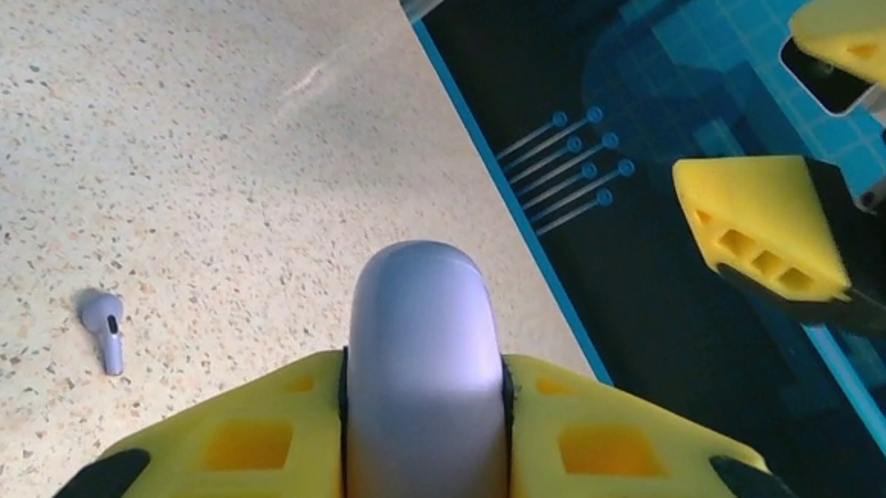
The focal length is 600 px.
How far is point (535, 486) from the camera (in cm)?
6.3
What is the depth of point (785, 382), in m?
0.603
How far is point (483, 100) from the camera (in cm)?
79.0
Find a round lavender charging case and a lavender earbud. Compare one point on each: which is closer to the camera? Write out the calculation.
Round lavender charging case: pixel (420, 307), depth ≈ 7.6 cm
Lavender earbud: pixel (103, 329), depth ≈ 23.4 cm
Compare the depths: 7.6 < 23.4
Answer: round lavender charging case
